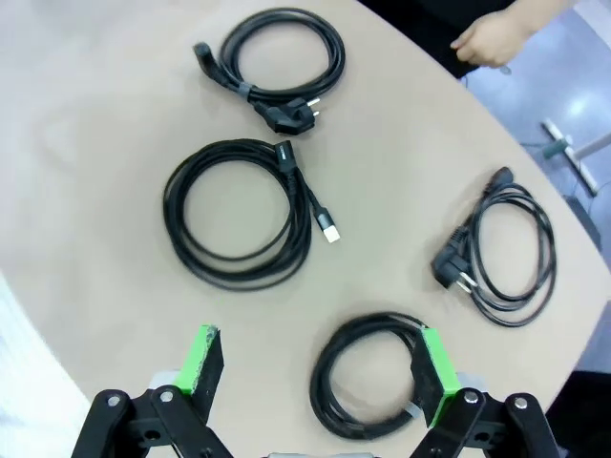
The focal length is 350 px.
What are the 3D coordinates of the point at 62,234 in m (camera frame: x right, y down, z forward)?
(-0.280, -0.005, 0.324)

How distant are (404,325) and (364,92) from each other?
0.266 meters

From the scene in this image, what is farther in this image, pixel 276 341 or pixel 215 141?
pixel 215 141

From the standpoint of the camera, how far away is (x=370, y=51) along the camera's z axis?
1.277ft

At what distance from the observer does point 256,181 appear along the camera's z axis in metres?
0.351

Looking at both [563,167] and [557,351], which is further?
[563,167]

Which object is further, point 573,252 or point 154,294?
point 573,252

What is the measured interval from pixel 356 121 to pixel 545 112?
5.816 feet

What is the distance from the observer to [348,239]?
1.148 feet

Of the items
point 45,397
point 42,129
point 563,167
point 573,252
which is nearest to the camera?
point 45,397

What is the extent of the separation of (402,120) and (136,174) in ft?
1.004

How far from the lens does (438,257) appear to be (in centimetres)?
33.8

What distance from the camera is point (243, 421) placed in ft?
1.029

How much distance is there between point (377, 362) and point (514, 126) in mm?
1618

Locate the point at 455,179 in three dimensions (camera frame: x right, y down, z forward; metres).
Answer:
(0.171, -0.068, 0.371)

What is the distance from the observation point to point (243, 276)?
1.069 feet

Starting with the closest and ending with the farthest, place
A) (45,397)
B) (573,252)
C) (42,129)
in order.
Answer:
(45,397)
(42,129)
(573,252)

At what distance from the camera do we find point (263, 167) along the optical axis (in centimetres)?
34.8

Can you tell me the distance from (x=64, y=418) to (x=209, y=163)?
35.5 centimetres

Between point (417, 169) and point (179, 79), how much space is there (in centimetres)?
29.8

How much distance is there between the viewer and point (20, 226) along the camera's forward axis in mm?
319

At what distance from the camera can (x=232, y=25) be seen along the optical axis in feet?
1.245

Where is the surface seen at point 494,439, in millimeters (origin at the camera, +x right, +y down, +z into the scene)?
(58, 63, 83)
